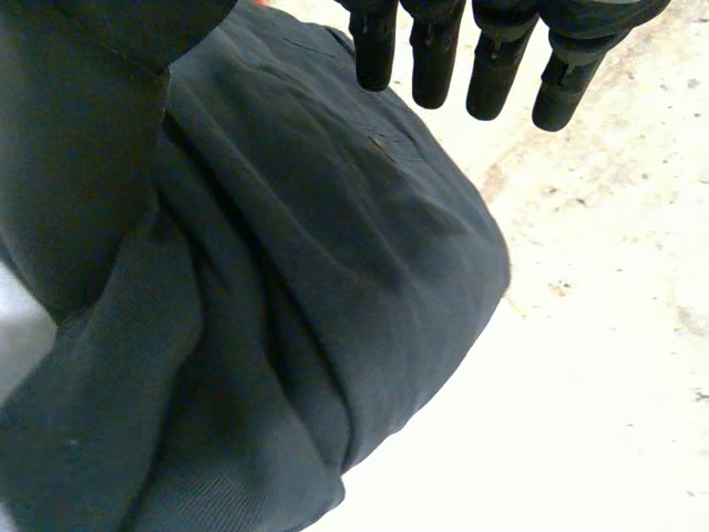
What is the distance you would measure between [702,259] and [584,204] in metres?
0.151

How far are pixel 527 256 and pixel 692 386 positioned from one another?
0.252 m

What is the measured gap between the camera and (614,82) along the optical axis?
0.584m

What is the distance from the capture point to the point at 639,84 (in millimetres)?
570

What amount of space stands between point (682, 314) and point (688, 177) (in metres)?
0.171

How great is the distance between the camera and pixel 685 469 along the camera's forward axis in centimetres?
53.7

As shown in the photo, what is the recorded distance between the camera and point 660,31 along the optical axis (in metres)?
0.561

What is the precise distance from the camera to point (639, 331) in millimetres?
564

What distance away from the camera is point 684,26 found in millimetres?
549

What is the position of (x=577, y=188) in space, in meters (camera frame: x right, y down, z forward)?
(0.315, -0.102, 0.602)

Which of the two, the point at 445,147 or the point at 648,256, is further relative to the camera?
the point at 445,147

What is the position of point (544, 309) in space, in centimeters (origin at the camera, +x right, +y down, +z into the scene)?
(27.5, 6.7, 61.8)

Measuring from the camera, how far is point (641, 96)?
569 millimetres

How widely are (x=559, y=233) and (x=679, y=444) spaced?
30.2 centimetres

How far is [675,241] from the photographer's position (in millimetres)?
548

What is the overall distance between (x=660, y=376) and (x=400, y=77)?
581 mm

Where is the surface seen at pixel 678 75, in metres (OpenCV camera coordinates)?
(0.418, -0.238, 0.551)

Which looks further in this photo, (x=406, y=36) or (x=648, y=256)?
(x=406, y=36)

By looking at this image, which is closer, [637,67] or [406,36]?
[637,67]

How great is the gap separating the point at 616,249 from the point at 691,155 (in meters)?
0.143

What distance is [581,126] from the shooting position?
602mm
